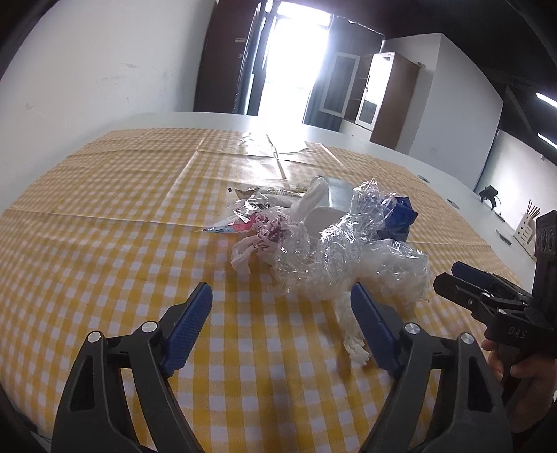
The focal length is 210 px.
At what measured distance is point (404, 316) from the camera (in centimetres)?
19.0

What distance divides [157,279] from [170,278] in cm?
1.2

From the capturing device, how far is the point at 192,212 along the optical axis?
0.850ft

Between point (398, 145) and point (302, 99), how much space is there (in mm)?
1822

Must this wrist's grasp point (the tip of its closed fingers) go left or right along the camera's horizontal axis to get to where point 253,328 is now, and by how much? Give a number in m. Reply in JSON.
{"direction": "left", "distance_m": 0.022}

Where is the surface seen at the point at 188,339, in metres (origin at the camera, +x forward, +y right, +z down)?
(0.080, -0.041, 0.048)

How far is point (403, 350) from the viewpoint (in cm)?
6.3

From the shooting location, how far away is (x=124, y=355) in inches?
2.16

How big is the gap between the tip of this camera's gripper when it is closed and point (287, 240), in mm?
51

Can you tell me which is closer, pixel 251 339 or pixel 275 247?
pixel 251 339

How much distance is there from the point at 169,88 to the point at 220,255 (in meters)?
1.64

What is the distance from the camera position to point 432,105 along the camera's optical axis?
5.556 feet

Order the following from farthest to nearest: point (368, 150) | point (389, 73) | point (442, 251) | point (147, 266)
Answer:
point (389, 73) → point (368, 150) → point (442, 251) → point (147, 266)

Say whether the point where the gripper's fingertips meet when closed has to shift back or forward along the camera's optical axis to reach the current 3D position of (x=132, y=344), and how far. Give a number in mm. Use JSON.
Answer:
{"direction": "back", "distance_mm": 72}

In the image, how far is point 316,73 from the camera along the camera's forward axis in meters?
2.64

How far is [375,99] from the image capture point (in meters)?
2.09

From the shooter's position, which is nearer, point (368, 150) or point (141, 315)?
point (141, 315)

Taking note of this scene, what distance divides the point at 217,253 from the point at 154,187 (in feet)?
0.58

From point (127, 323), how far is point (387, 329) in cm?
17.8

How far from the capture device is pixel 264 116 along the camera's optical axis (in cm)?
324.0

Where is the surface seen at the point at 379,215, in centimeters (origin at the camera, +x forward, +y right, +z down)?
(20.3, 10.1, -1.5)

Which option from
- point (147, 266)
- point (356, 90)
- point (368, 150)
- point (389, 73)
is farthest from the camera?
point (356, 90)

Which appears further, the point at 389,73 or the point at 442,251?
the point at 389,73

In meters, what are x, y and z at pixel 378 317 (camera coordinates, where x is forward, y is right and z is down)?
(0.083, 0.044, 0.038)

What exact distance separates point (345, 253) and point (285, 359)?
0.10 metres

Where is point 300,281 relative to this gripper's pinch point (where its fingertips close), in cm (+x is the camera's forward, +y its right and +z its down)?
(3.7, 1.6, 0.5)

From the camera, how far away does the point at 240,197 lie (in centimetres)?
30.7
